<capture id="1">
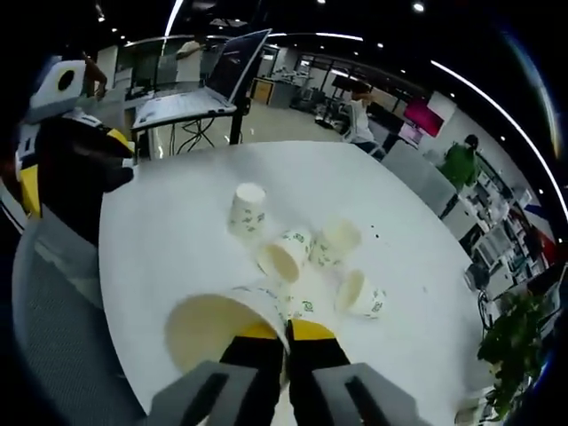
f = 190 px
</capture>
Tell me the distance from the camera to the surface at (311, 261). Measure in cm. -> 34.1
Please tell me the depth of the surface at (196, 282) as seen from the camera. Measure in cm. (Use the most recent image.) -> 25.7
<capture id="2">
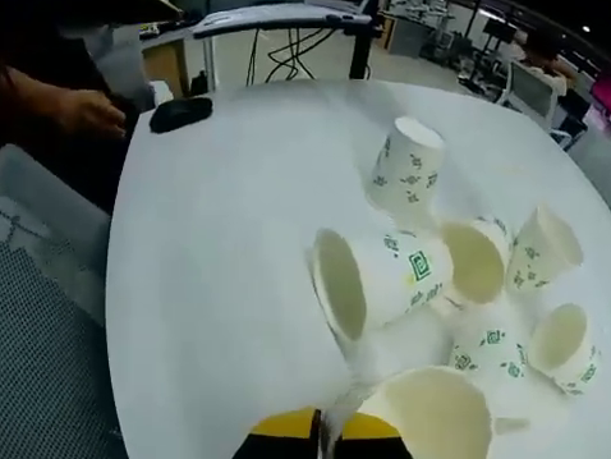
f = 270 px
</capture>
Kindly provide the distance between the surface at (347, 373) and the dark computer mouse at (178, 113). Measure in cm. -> 40.5
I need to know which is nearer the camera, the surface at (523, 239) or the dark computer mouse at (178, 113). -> surface at (523, 239)
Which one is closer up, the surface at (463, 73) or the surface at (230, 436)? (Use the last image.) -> surface at (230, 436)
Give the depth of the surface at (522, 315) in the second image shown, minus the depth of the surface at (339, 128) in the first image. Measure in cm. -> -365.7
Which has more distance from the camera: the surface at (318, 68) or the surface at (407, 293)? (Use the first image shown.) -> surface at (318, 68)
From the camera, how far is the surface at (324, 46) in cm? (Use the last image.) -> 336.1
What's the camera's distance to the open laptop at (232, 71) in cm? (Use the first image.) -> 36.1
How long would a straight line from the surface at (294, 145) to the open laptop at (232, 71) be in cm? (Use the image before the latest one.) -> 39.7
